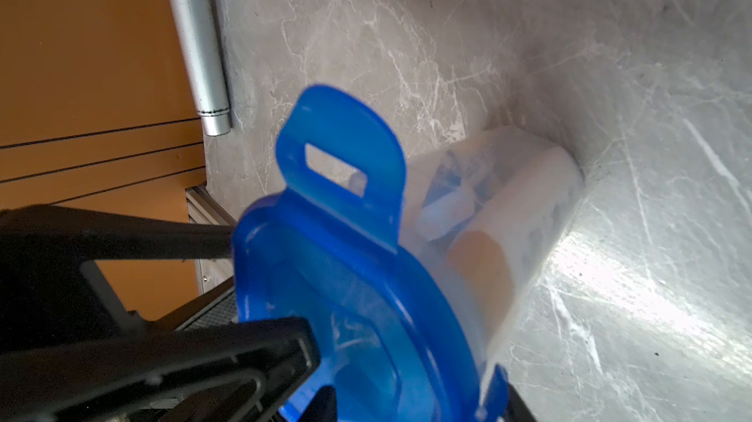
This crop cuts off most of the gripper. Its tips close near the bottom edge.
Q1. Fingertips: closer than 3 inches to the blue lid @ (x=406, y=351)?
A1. yes

